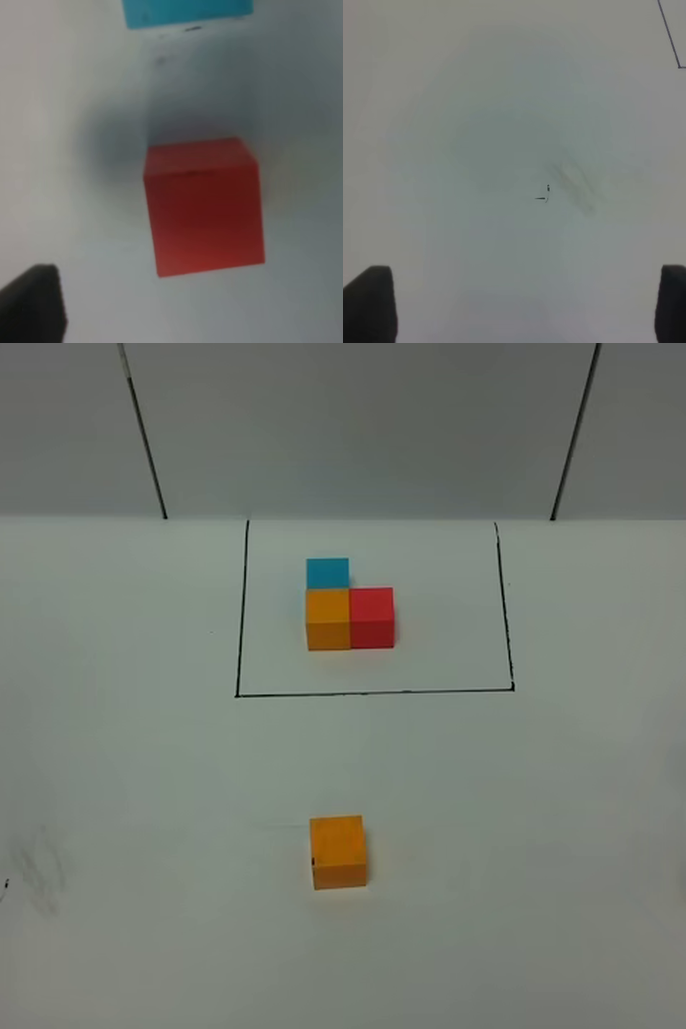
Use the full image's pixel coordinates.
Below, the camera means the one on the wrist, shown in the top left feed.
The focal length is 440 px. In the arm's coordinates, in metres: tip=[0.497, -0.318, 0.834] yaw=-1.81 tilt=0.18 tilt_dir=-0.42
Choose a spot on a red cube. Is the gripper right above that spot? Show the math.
Red cube: pixel (204, 206)
Where the gripper would land: (208, 231)
Offset right in the image: about -0.001 m
Offset up in the image: about 0.010 m
Image right, in the arm's axes = (cos(yaw), sin(yaw)) = (cos(-1.81), sin(-1.81)) = (-0.237, -0.972)
Image up, in the arm's axes = (-sin(yaw), cos(yaw)) = (0.972, -0.237)
Move = offset right * image right + offset up * image up = -0.001 * (-0.237, -0.972) + 0.010 * (0.972, -0.237) = (0.010, -0.001) m
Target = tip + move = (0.497, -0.318) + (0.010, -0.001) = (0.507, -0.319) m
Distance to move = sqrt(0.010^2 + (-0.001)^2) = 0.010 m
Lined up (within 0.02 m)? 0.010 < 0.02, so yes
